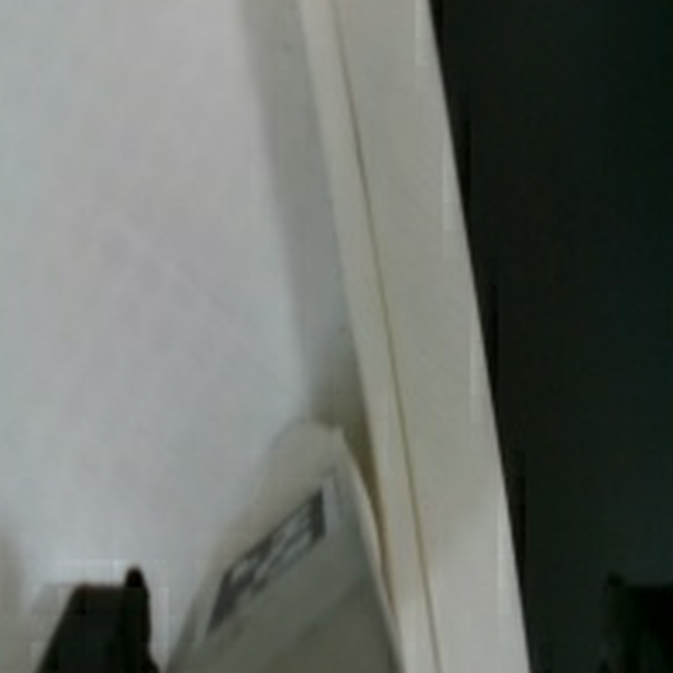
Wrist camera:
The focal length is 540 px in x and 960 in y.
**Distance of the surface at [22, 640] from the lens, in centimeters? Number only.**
14.9

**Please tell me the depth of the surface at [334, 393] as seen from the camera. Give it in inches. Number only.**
5.9

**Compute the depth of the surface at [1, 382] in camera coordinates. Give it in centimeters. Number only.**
14.7

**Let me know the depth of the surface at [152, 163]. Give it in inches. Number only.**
5.7

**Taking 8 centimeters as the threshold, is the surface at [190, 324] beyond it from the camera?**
Yes.

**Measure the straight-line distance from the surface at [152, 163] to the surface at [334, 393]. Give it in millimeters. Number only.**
60

